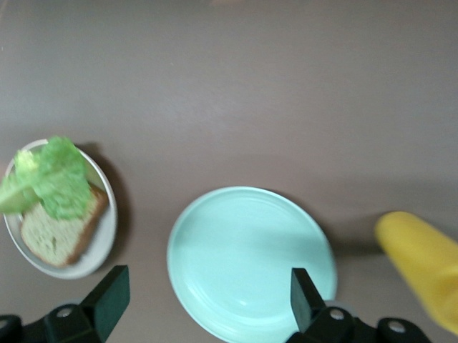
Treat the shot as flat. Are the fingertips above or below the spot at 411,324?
In the shot, the fingertips are above the spot at 411,324.
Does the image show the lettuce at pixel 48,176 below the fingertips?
No.
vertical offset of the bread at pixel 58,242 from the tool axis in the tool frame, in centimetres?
It's 6.8 cm down.
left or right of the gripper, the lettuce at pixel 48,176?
Left, I think.
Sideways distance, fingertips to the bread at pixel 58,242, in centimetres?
About 23.6 cm left, I think.
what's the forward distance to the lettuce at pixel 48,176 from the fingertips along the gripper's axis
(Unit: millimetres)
Around 204 mm forward.
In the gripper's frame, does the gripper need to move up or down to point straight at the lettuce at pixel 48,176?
It's up in the gripper's frame.
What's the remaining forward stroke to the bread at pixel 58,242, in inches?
9.0 in or so.
